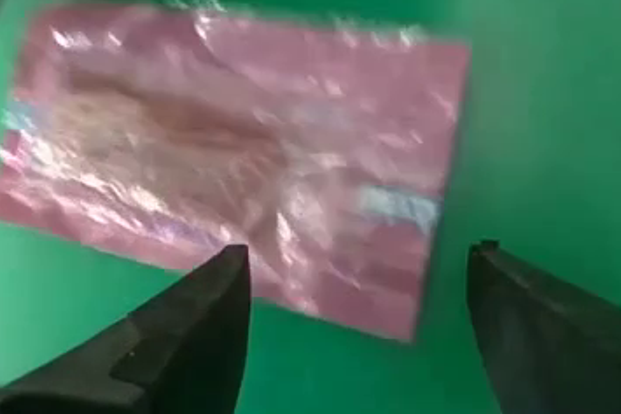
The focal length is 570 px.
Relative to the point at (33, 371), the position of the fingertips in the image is higher.
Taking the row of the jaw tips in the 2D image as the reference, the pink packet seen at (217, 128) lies above it.
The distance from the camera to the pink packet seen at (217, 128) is 5 in.
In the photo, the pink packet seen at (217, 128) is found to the left of the gripper.
